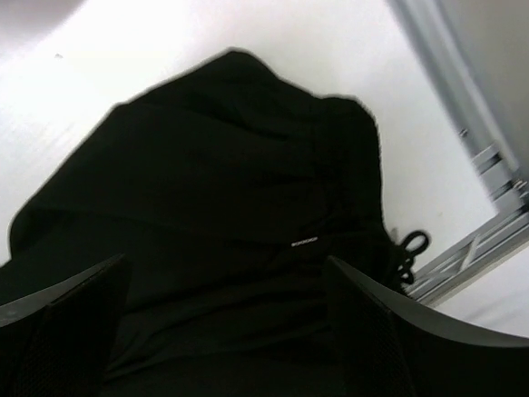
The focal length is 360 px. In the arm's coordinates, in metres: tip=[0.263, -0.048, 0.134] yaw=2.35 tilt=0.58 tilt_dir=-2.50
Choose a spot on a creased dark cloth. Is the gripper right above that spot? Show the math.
Creased dark cloth: pixel (231, 177)
Going straight down, the gripper lands at: (219, 206)
Gap right in the picture ≈ 0.009 m
Gap up in the picture ≈ 0.018 m
Picture right, in the arm's axes = (cos(yaw), sin(yaw)) = (cos(2.35), sin(2.35)) = (-0.703, 0.711)
Picture up, in the arm's axes = (-sin(yaw), cos(yaw)) = (-0.711, -0.703)
Move = gap right * picture right + gap up * picture up = 0.009 * (-0.703, 0.711) + 0.018 * (-0.711, -0.703) = (-0.019, -0.006) m
New position = tip + move = (0.263, -0.048) + (-0.019, -0.006) = (0.244, -0.054) m
Length of the move = sqrt((-0.019)^2 + (-0.006)^2) = 0.01992 m
Lined up (within 0.02 m)? 0.01992 < 0.02, so yes
